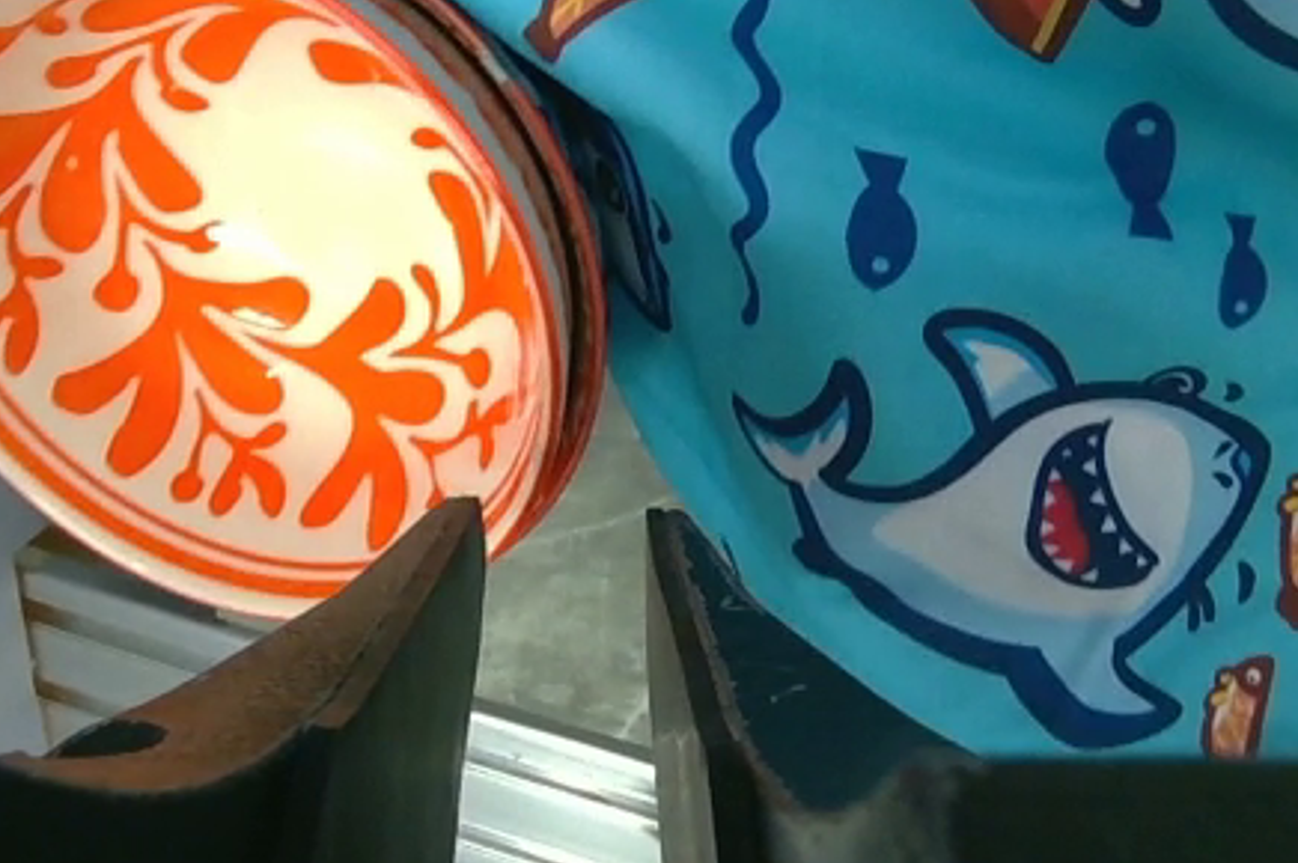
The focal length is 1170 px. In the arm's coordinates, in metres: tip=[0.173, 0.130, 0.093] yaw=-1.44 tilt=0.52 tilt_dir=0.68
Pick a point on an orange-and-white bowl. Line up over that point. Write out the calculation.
Orange-and-white bowl: pixel (212, 251)
Where the gripper would land: (666, 371)
Error right in the picture ≈ -0.086 m
Error up in the picture ≈ 0.012 m
Picture right, in the arm's axes = (cos(yaw), sin(yaw)) = (cos(-1.44), sin(-1.44)) = (0.130, -0.991)
Picture up, in the arm's axes = (-sin(yaw), cos(yaw)) = (0.991, 0.130)
Move = error right · picture right + error up · picture up = -0.086 · (0.130, -0.991) + 0.012 · (0.991, 0.130) = (0.001, 0.087) m
Target = tip + move = (0.173, 0.130) + (0.001, 0.087) = (0.174, 0.217) m
Length of the move = √(0.001² + 0.087²) = 0.087 m
Lined up before moving (within 0.02 m)? 0.087 ≥ 0.02, so no
